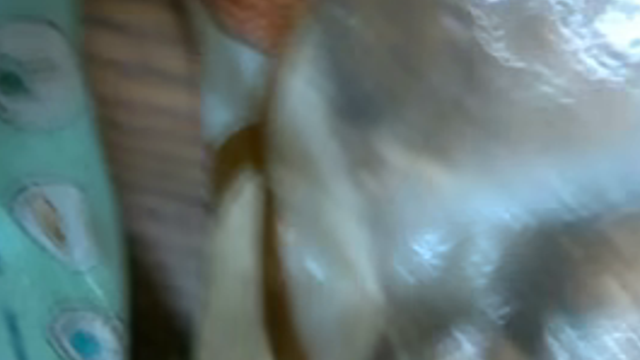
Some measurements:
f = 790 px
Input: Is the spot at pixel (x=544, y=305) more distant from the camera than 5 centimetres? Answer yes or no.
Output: yes
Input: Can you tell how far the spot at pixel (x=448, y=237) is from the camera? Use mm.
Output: 121 millimetres
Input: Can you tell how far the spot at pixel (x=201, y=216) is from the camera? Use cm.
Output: 13.4 centimetres
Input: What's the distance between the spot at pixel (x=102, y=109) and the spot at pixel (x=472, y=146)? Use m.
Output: 0.057 metres
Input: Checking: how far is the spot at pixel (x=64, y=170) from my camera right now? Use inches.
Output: 3.9 inches
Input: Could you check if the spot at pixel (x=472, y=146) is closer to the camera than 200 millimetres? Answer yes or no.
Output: yes
